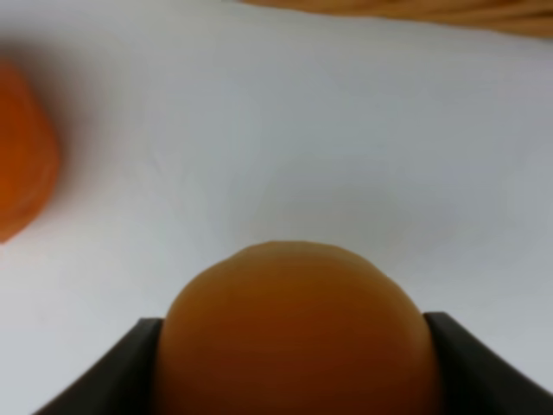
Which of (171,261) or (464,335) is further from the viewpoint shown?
(171,261)

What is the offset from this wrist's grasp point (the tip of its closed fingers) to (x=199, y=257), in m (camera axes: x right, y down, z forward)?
(-0.034, -0.013, 0.082)

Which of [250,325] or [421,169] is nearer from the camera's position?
[250,325]

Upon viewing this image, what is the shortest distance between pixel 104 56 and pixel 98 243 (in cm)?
6.9

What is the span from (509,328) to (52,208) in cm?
18.3

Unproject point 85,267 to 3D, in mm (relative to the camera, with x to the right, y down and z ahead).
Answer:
(-73, 22, 201)

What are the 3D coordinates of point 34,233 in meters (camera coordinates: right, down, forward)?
(-0.091, 0.008, 0.198)

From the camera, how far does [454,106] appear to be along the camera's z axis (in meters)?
0.197

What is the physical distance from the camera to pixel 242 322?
0.099 metres

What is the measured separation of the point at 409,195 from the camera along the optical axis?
0.201m

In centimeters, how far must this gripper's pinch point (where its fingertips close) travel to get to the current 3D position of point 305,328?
2.4

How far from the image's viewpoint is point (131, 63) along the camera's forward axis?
192mm

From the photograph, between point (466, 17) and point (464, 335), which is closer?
point (464, 335)

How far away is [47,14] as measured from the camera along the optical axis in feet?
0.618

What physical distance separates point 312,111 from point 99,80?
3.11 inches

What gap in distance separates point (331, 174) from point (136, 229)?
3.04 inches

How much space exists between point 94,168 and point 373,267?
0.111 meters

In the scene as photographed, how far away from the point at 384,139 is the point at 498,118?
0.144 feet

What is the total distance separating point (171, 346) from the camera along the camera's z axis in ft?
0.338

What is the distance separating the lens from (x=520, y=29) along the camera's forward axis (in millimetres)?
185

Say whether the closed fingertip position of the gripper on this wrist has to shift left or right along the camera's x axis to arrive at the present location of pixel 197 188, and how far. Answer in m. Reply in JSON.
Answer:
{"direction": "left", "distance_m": 0.034}

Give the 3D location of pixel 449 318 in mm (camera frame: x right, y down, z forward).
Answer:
(37, 22, 110)

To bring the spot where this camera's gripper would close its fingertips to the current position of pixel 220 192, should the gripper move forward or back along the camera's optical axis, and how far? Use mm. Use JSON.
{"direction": "forward", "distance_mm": 79}

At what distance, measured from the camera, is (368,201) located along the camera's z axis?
0.201 metres

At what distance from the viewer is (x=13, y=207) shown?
15.5 centimetres
